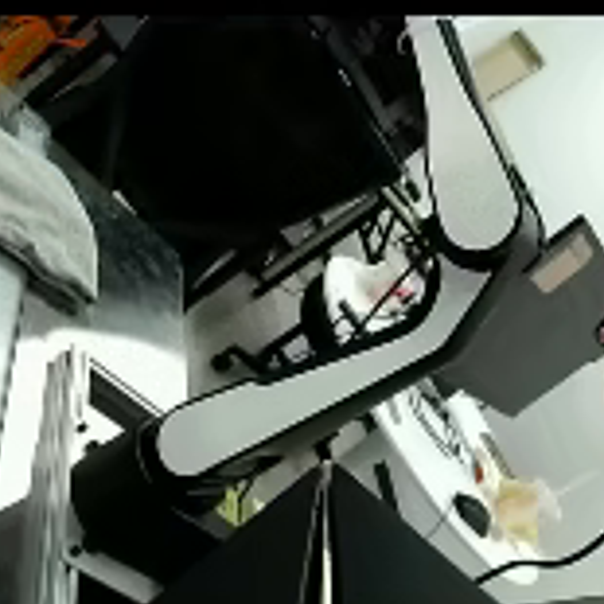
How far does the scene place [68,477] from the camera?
2.425 ft

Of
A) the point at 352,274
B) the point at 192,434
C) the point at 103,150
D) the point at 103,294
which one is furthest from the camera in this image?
the point at 352,274

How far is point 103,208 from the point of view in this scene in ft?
3.741

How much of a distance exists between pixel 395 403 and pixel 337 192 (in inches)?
16.92

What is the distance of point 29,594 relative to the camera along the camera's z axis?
0.645 m

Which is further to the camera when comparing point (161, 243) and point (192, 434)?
point (161, 243)

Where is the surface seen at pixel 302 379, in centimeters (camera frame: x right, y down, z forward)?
(0.0, 5.7, 67.7)

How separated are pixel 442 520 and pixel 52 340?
40.92 inches

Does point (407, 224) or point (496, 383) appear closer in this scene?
point (496, 383)

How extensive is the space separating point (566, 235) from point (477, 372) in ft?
1.251

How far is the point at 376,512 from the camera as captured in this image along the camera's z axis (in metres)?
0.147

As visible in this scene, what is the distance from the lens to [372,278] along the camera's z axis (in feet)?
7.024

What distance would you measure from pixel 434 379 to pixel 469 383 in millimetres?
120

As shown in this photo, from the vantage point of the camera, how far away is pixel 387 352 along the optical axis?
662mm

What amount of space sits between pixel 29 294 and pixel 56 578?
0.309m

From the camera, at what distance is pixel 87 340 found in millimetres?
925

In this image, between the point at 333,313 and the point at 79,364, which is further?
the point at 333,313

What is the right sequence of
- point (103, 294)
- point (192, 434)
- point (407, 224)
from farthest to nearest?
point (407, 224), point (103, 294), point (192, 434)

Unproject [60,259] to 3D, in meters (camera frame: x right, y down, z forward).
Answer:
(-0.236, -0.042, 0.924)

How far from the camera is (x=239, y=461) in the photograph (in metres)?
0.683

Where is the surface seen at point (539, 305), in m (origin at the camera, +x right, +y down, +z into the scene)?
(0.480, 0.008, 1.885)

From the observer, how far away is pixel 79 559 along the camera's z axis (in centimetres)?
69.1

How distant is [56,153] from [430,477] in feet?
3.197
